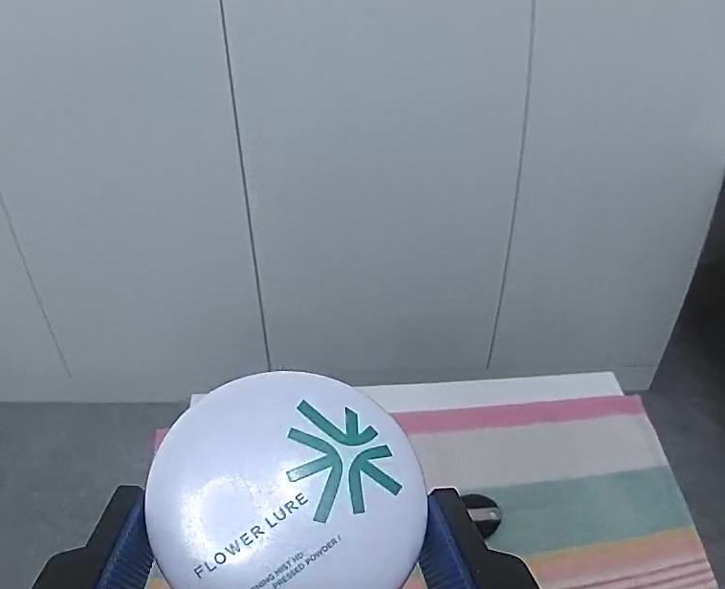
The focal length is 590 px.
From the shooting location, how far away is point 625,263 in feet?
3.564

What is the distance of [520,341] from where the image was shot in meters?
1.199

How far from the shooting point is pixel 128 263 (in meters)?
1.040

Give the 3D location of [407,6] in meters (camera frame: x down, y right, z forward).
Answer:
(-0.428, 0.078, 0.798)

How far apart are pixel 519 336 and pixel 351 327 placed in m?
0.352

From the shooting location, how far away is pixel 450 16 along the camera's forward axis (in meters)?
0.810

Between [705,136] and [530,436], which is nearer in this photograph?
[530,436]

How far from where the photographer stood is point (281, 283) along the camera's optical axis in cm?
108.7

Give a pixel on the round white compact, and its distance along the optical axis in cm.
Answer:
(286, 505), 10.4 cm

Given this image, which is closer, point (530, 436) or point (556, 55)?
point (530, 436)

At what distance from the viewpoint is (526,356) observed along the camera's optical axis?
1.224m

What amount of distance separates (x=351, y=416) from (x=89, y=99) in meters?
0.915

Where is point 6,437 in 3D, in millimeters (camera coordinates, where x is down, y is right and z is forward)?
(322, -825, 1156)

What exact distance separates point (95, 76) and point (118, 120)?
88mm

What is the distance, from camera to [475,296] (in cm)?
112.3

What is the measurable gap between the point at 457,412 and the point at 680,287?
75.0cm

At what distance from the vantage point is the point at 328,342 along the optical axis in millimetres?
1180

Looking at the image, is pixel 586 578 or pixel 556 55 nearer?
pixel 586 578
